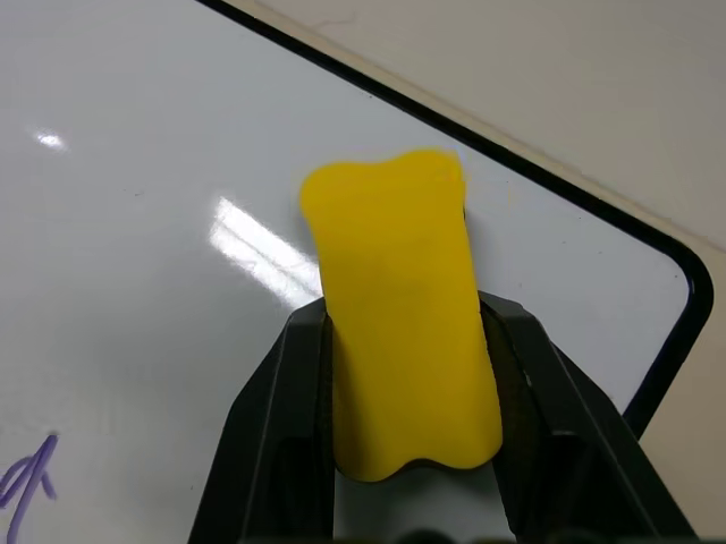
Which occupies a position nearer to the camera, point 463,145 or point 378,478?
point 378,478

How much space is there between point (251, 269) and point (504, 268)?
63 millimetres

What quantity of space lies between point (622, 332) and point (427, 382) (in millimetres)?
51

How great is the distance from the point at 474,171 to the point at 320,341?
6.8 centimetres

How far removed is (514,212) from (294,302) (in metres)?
0.060

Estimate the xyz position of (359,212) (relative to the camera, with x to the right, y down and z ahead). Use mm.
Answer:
(0, -13, 96)

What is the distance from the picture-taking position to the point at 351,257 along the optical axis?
0.093 meters

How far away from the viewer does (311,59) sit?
0.134 meters

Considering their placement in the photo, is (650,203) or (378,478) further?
(650,203)

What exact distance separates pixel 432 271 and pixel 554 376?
0.031 m

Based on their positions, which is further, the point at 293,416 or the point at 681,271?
the point at 681,271

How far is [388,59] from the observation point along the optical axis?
132mm

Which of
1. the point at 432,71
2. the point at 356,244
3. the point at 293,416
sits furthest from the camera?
the point at 432,71

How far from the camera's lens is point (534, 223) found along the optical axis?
11.2cm

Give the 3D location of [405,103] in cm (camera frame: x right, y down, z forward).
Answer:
(1.4, -4.8, 12.8)

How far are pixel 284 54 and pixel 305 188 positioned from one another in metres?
0.060

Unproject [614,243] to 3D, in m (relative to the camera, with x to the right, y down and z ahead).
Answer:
(0.063, -0.007, 0.109)

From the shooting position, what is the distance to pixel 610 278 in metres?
0.106

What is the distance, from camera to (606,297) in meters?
0.104

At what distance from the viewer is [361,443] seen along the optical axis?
0.265 ft

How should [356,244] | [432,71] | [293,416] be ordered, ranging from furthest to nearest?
[432,71] → [356,244] → [293,416]

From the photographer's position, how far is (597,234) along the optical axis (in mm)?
110

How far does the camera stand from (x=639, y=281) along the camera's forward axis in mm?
105
